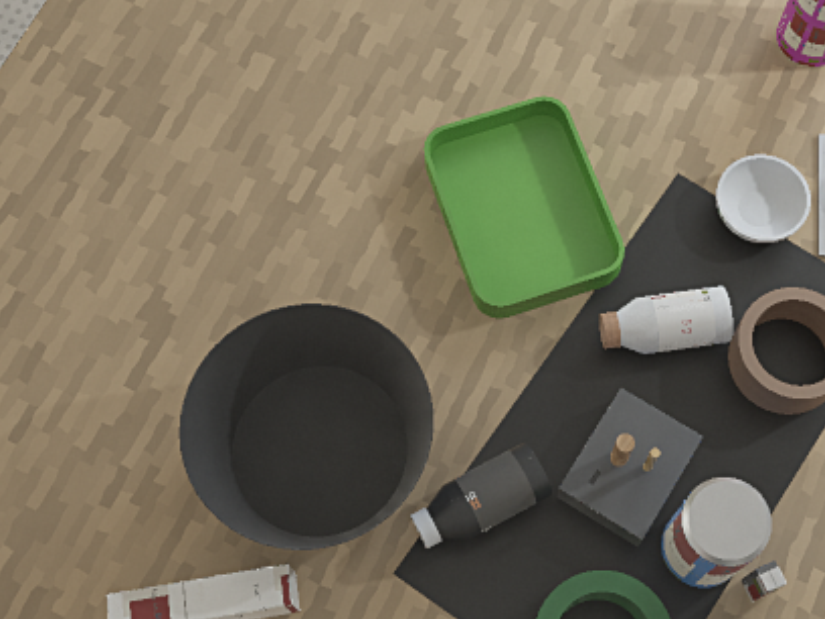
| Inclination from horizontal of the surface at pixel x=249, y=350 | 75° |
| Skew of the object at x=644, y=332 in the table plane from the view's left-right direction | 7° |
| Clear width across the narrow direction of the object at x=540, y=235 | 12.9 centimeters |
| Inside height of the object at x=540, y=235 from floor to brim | 2.7 centimeters |
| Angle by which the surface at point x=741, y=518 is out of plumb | 90° |
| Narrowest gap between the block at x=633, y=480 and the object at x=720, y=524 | 1.1 centimeters |
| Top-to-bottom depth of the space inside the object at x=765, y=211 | 2.5 centimeters |
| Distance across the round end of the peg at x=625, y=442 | 1.4 centimeters |
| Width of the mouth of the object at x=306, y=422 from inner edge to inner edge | 19.6 centimeters |
